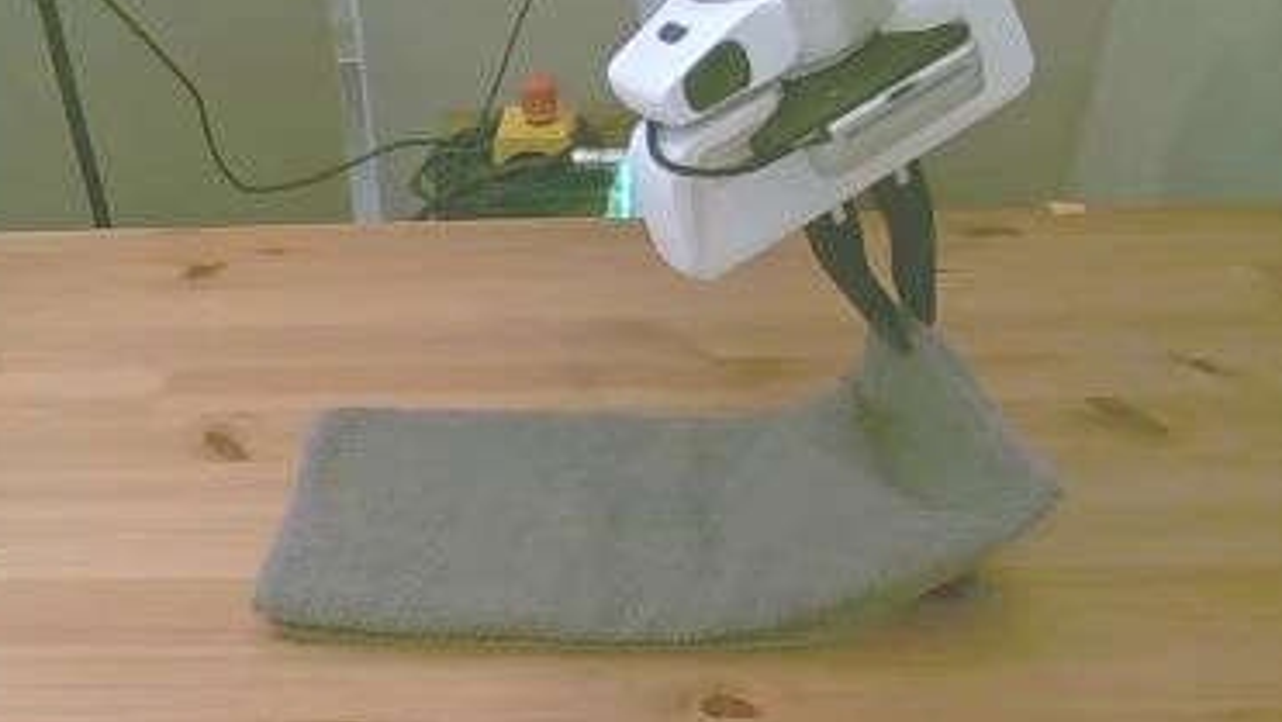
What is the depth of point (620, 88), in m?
0.615
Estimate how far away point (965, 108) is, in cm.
64.0
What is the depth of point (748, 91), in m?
0.584
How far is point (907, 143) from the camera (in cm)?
63.7
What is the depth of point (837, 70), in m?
0.597
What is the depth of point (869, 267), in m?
0.663
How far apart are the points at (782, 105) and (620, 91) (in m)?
0.073
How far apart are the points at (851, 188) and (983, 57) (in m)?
0.086
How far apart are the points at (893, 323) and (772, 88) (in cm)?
15.3
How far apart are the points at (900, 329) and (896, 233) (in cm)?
5.2
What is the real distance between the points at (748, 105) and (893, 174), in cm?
10.0
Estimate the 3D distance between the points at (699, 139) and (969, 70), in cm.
14.3
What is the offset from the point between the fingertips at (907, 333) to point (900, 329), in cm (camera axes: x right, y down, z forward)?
-0.8, -0.2, -1.6
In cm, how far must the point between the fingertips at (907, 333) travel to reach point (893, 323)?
2.3
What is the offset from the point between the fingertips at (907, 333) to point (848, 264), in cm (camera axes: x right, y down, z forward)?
-3.9, -3.4, -3.5
